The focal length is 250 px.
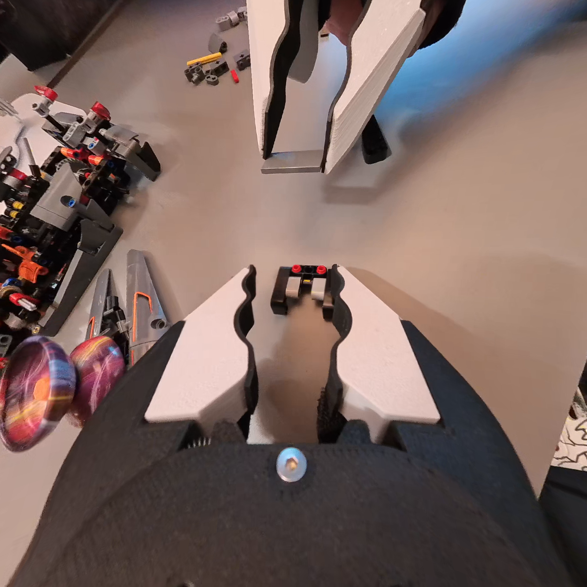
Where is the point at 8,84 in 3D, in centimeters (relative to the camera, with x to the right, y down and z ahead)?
(-40.9, -29.9, 35.3)

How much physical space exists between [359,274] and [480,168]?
107 mm

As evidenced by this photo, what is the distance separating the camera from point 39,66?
34.3 cm

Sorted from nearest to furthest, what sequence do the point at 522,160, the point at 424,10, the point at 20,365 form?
the point at 424,10, the point at 20,365, the point at 522,160

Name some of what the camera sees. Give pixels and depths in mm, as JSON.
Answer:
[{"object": "white tag", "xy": [571, 441], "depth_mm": 141}]

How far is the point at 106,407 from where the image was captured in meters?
0.063

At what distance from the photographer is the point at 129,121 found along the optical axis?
26.2cm

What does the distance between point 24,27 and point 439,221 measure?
1.751 ft

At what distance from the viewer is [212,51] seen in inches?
10.44

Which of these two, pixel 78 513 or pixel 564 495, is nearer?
pixel 78 513

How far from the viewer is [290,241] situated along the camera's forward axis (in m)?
0.177

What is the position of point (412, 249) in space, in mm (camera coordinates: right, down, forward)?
(75, -28, 156)

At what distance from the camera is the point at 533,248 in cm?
14.0

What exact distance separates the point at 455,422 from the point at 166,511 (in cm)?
6.4

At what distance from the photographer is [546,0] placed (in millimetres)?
190

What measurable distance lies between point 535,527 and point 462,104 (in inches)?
9.39

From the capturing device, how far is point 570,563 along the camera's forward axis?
0.451ft

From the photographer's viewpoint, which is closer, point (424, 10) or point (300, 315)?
point (424, 10)
